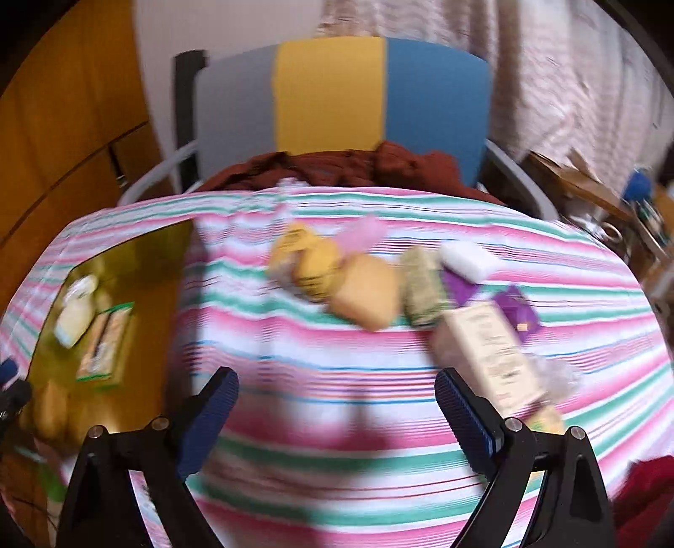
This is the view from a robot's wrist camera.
[request] Figure out the depth difference between the point at (156, 167) and the closer crowded snacks @ (364, 291)
No need to be exact.
[reply] roughly 461 mm
[request] Please estimate how far the point at (269, 226) lies from the crowded snacks @ (364, 291). No need to be exact.
[reply] roughly 174 mm
[request] Could you work out the distance between the point at (305, 352) and the point at (217, 482)? No need to be exact.
[reply] roughly 135 mm
[request] camera to the point at (528, 139) distance pls
No need to be exact.
[reply] roughly 586 mm
[request] Need to know how much deeper the point at (269, 226) is than the point at (217, 482). No need to be exact.
[reply] roughly 181 mm
[request] So how far away from us is the point at (325, 455) in this picture? No need to be exact.
[reply] roughly 165 mm
[request] I want to know how far the point at (325, 455) is from the point at (528, 139). No need to be exact.
[reply] roughly 1030 mm
